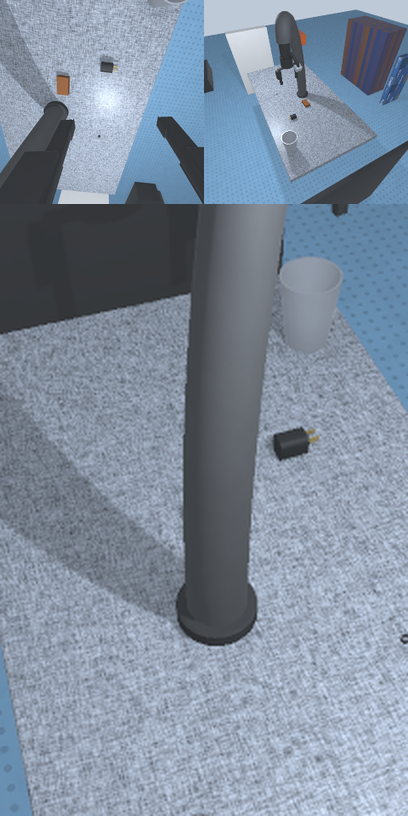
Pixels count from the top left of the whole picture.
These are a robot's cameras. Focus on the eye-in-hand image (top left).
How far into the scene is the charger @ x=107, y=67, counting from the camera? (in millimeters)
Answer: approx. 386 mm
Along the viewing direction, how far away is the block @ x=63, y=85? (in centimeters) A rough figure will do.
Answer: approx. 43 cm
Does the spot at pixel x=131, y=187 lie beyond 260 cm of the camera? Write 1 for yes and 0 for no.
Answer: 0
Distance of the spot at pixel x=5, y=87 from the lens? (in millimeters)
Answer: approx. 455 mm
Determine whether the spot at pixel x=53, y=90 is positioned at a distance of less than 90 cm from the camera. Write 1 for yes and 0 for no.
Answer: 1
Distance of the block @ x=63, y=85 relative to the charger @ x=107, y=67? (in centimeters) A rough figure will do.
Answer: approx. 16 cm
